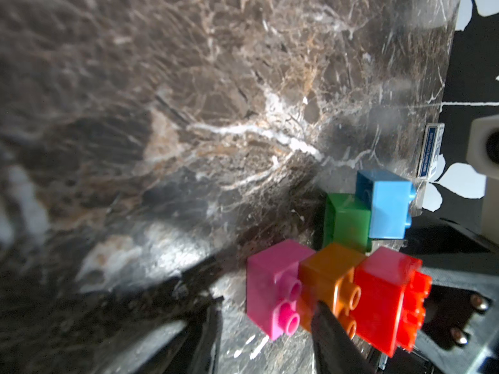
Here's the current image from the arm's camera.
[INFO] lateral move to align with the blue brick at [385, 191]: 66 millimetres to the right
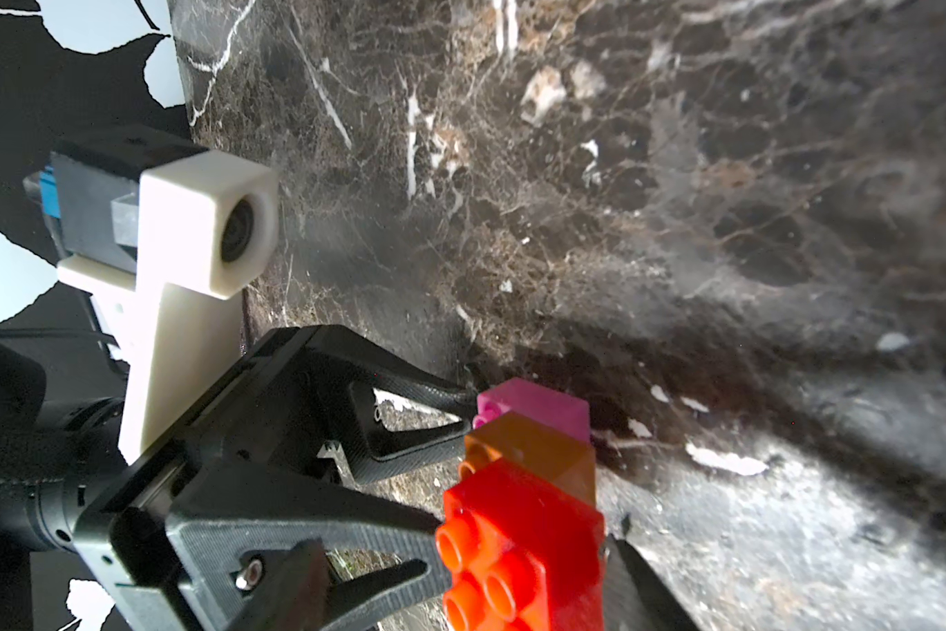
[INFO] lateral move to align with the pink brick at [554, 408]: 29 millimetres to the right
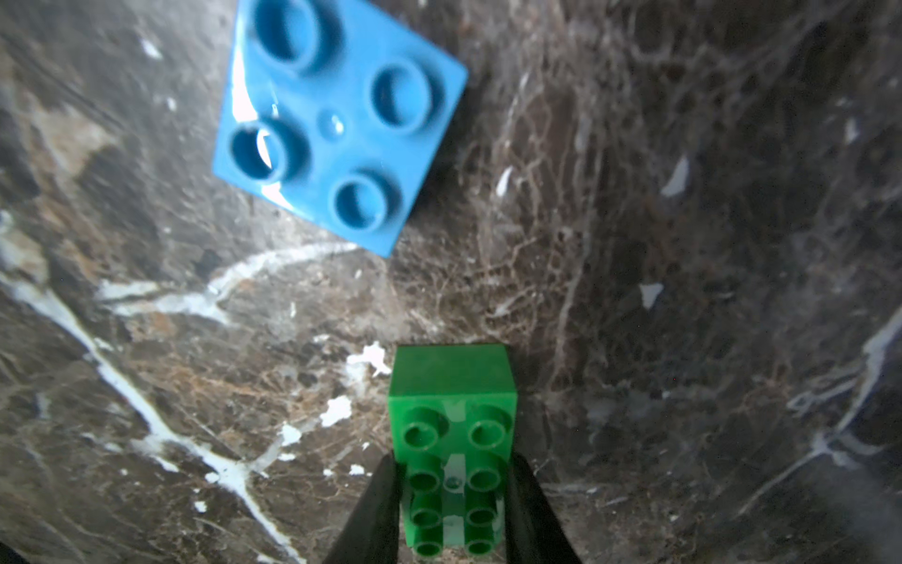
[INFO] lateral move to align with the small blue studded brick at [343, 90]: 16 millimetres to the left
